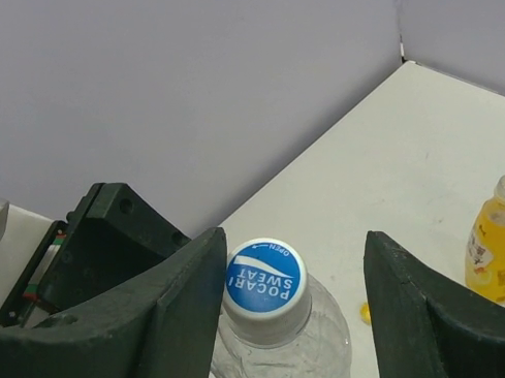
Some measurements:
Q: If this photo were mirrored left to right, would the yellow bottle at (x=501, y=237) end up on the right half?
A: no
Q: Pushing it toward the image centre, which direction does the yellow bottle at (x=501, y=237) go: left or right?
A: left
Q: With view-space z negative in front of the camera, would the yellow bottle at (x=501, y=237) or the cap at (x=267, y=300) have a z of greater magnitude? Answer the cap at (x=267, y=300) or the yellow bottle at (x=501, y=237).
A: the yellow bottle
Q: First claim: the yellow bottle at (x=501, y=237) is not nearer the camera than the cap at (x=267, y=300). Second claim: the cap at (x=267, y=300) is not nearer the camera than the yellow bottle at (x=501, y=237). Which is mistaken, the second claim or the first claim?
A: the second claim
